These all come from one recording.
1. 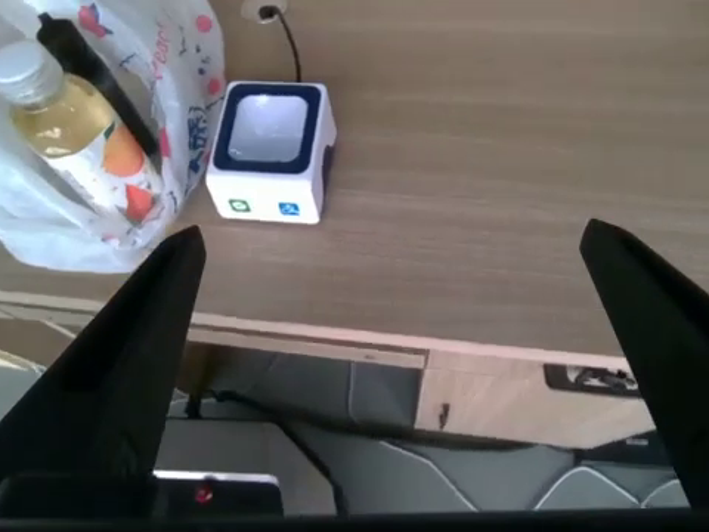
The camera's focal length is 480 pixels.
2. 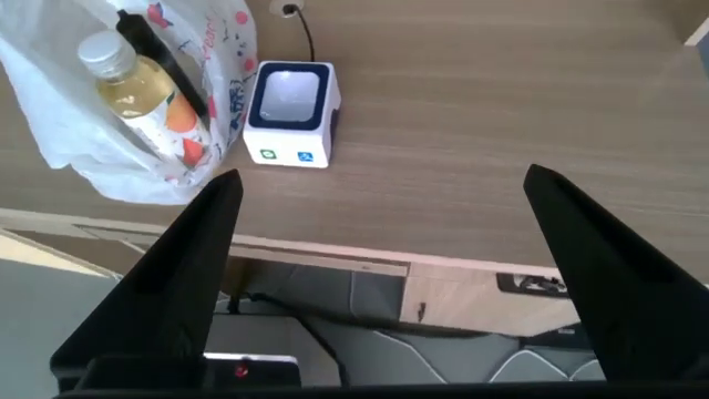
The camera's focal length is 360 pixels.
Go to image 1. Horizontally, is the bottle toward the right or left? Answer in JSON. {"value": "left"}
